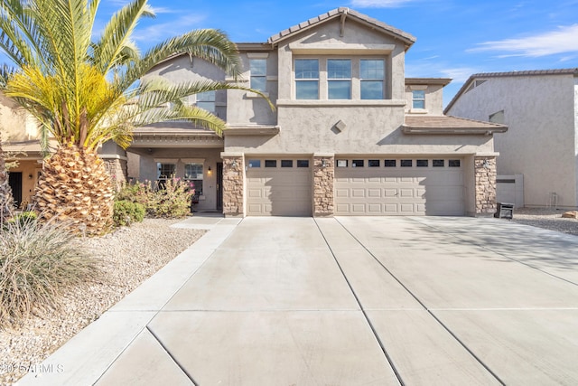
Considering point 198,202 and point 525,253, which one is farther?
point 198,202

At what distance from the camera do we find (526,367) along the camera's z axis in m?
3.06

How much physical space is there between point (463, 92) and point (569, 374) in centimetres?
2277

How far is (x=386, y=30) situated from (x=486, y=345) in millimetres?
12773

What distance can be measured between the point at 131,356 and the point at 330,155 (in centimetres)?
1094

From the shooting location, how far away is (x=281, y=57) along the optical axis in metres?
13.3

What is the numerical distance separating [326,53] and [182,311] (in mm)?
12156

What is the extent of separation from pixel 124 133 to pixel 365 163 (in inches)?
359

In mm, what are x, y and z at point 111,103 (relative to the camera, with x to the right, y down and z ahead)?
(-4449, -2241, 8156)

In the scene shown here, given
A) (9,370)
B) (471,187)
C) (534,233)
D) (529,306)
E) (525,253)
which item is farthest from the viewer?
(471,187)

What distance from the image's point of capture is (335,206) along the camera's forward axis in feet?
44.9

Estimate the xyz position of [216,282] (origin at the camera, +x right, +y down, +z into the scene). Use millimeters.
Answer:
(-1207, 1485, 5402)

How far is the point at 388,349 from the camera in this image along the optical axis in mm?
3365

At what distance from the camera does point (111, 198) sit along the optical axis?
8.85 meters

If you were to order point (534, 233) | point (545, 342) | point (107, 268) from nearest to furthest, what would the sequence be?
1. point (545, 342)
2. point (107, 268)
3. point (534, 233)

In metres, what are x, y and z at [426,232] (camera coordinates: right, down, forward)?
(4.19, 1.21, 9.90)

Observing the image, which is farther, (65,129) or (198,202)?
(198,202)

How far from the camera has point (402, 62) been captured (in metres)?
13.3

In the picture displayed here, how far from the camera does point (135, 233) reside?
29.9 ft

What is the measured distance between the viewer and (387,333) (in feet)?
12.1

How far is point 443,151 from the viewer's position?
13406 millimetres

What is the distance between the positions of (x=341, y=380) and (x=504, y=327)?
7.47 ft
